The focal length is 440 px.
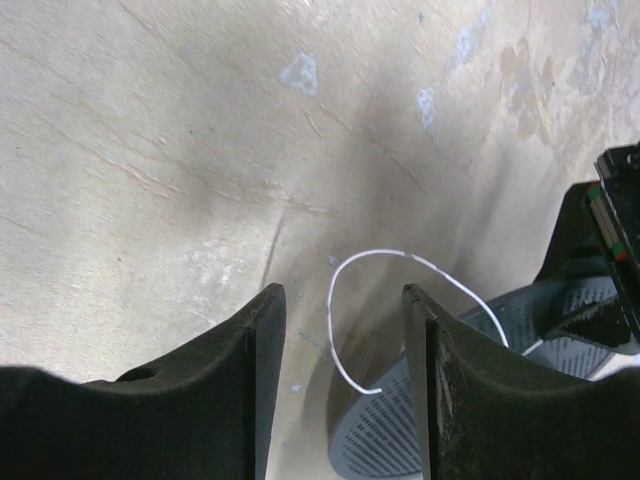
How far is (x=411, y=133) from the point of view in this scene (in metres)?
0.21

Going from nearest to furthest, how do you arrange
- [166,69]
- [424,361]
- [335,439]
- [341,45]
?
[424,361] < [166,69] < [341,45] < [335,439]

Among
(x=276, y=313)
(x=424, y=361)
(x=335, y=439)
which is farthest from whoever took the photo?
(x=335, y=439)

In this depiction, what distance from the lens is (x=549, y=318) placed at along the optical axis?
0.20m

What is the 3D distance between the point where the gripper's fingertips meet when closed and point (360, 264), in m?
0.07

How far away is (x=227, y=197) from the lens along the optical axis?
177mm

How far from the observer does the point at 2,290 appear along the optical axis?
0.15m

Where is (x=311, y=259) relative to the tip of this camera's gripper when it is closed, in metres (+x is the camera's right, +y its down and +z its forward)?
(-0.012, -0.008, 0.057)

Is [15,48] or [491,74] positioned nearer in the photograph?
[15,48]

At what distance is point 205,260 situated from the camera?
181 millimetres

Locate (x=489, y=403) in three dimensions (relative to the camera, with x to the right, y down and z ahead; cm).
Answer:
(2.3, 2.2, 5.7)

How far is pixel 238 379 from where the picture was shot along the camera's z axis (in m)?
0.09

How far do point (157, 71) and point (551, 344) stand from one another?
8.89 inches

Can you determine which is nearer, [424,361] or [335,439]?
[424,361]

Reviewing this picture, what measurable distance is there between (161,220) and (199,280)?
30mm

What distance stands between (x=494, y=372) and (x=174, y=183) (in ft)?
0.44

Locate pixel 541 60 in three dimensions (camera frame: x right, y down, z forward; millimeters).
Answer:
(129, -104, 244)

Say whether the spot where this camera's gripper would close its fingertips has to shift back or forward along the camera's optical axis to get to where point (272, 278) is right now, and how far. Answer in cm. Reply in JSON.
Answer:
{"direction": "forward", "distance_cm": 5.0}

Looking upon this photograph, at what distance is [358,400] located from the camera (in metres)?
0.20

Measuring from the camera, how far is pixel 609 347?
0.16 metres

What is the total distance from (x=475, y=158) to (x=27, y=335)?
0.22m

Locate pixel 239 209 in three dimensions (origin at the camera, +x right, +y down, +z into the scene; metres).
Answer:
(-0.033, -0.012, 0.181)

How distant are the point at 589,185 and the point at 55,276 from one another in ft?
0.65

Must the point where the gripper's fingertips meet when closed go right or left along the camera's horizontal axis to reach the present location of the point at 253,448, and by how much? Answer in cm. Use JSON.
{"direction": "left", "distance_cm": 2.3}

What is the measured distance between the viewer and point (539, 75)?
0.25m

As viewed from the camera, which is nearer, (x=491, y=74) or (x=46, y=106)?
(x=46, y=106)
